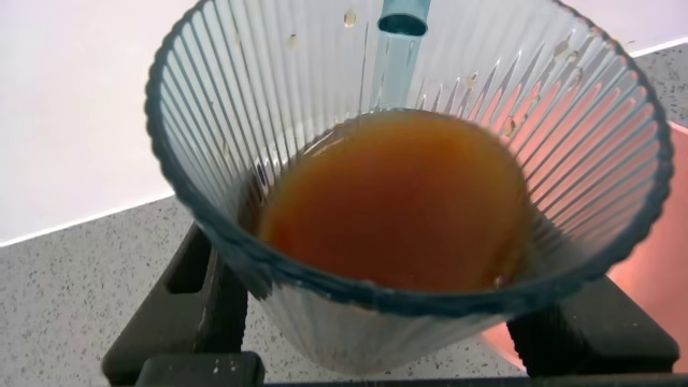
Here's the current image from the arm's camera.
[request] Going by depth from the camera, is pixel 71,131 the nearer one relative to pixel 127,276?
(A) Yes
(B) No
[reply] A
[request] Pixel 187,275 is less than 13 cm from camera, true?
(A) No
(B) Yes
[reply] B
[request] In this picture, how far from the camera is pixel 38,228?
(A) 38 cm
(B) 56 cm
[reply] A
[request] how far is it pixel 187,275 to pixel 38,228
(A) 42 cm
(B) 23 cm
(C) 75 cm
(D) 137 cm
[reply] A
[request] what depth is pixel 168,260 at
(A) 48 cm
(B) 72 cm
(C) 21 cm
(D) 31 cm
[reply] D
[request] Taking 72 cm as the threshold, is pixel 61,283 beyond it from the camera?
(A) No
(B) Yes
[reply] A
